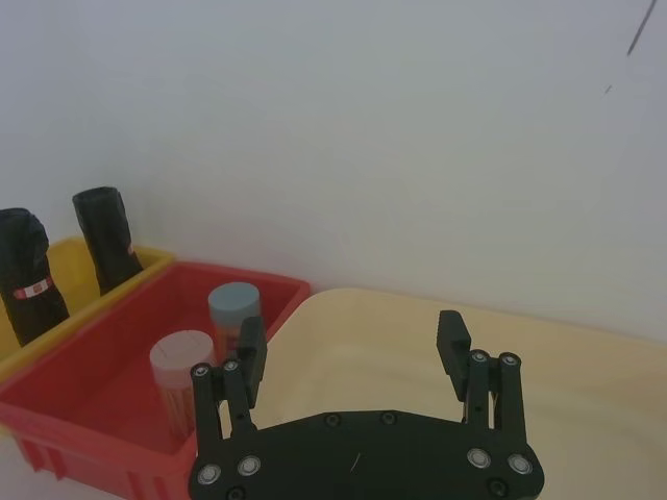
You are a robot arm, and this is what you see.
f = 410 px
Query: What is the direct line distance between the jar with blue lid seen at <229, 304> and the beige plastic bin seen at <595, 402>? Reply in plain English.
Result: I get 35.1 centimetres.
